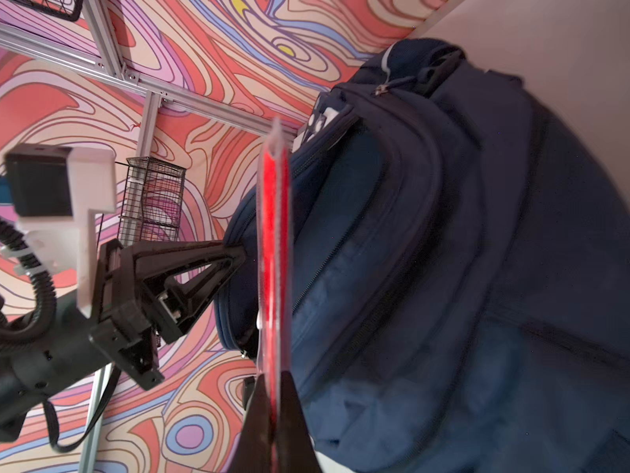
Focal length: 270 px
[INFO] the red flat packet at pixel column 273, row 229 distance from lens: 0.074 m
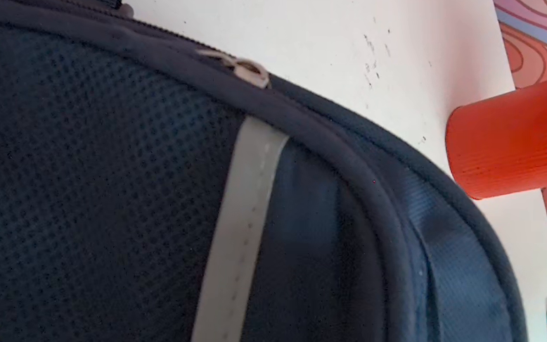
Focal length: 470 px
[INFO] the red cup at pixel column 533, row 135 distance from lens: 0.423 m
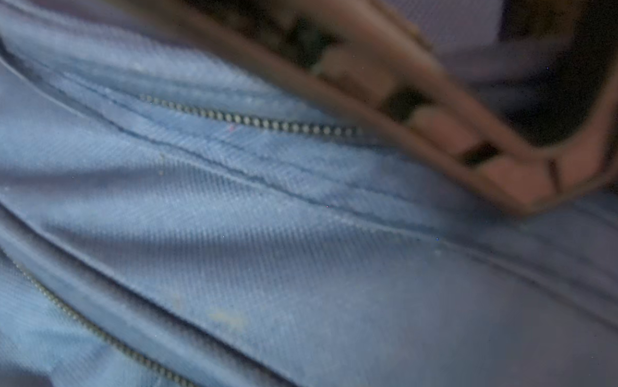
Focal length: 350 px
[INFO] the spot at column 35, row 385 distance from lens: 0.088 m
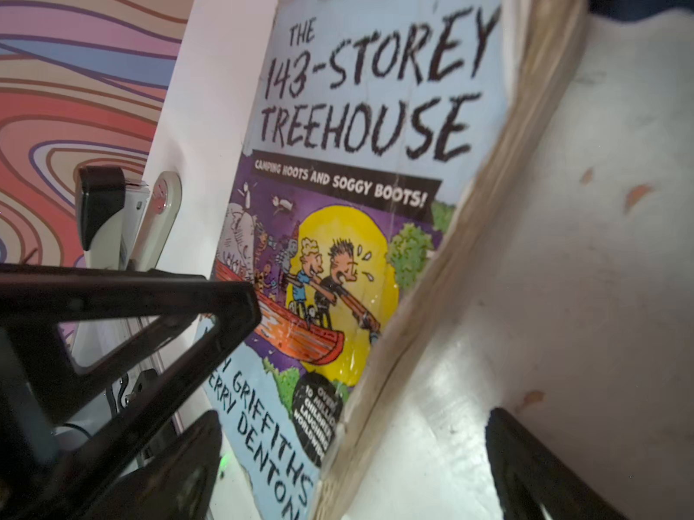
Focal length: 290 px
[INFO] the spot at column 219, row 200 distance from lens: 0.207 m
